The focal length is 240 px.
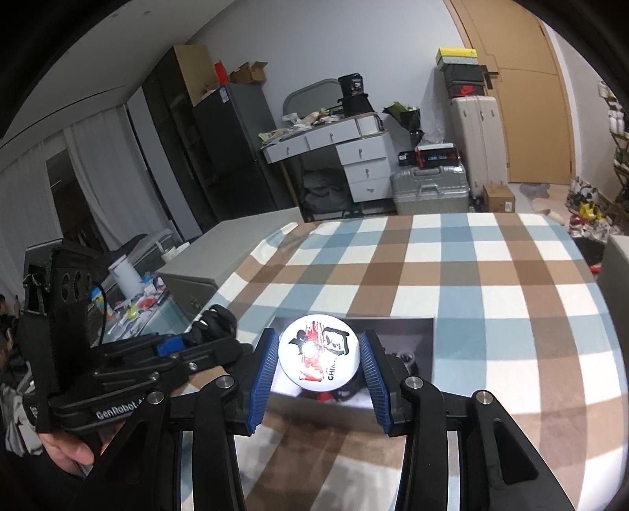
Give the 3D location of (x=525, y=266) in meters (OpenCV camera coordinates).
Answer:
(0.317, -0.010, 0.278)

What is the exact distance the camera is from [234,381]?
7.5 cm

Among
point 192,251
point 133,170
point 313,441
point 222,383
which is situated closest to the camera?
point 222,383

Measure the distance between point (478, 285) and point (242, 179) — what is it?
212.1 cm

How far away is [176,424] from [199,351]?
0.271ft

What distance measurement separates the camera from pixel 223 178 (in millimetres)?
2075

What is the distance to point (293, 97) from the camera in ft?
5.674

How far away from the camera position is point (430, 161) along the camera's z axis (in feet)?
3.830

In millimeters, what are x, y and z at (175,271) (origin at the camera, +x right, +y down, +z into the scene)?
(-432, -4, 627)

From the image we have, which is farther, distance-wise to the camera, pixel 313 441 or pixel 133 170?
pixel 133 170

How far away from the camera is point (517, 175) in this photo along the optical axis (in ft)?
4.671

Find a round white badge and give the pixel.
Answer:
(319, 354)

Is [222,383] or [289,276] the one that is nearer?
[222,383]

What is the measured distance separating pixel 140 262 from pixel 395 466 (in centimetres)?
173.8

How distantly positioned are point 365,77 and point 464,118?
94.0 cm

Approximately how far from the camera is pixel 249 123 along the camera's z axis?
170.4 centimetres

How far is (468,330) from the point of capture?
0.798 feet

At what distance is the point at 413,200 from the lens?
51.40 inches
